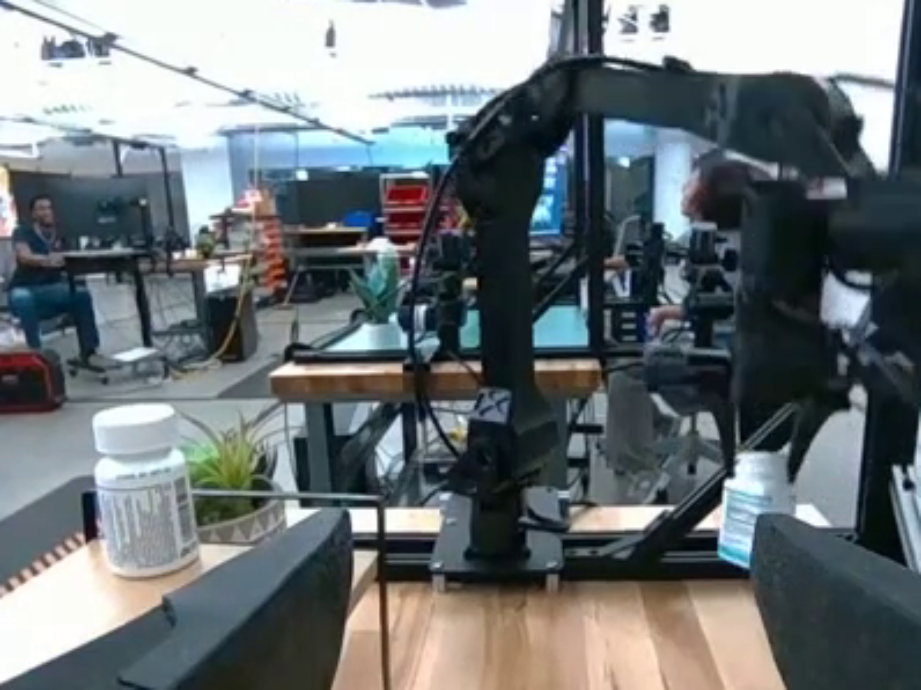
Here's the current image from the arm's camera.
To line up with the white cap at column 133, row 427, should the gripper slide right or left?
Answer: left
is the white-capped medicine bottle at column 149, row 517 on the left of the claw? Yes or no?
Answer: Yes
